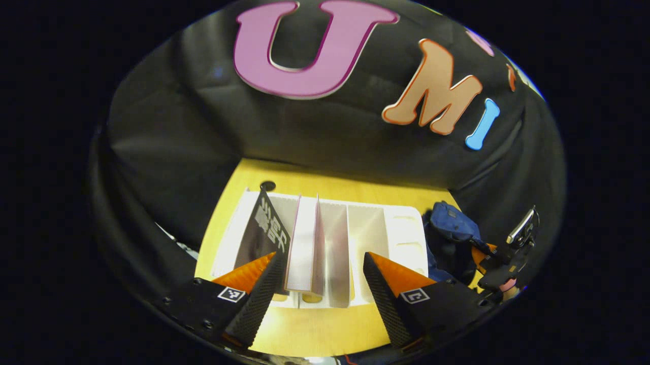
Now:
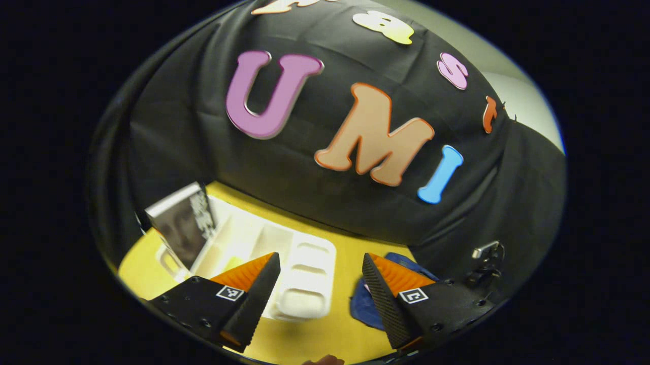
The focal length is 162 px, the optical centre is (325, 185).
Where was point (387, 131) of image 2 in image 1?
[449, 85]
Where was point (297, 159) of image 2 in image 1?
[357, 117]
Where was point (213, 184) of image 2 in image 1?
[241, 163]
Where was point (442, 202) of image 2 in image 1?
[483, 148]
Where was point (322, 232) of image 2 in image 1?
[377, 188]
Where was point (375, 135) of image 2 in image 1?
[440, 88]
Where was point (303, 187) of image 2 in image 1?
[359, 146]
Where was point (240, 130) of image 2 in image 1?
[271, 93]
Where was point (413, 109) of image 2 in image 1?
[462, 67]
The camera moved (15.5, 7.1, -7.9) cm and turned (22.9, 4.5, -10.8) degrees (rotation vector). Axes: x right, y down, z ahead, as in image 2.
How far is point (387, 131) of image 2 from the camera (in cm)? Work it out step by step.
Match in image 1: (449, 85)
Lens distortion: too large to triangulate
Depth by eye ≈ 45.1 cm
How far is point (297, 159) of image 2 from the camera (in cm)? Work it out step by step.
Match in image 1: (357, 117)
Lens distortion: too large to triangulate
Depth by eye ≈ 50.9 cm
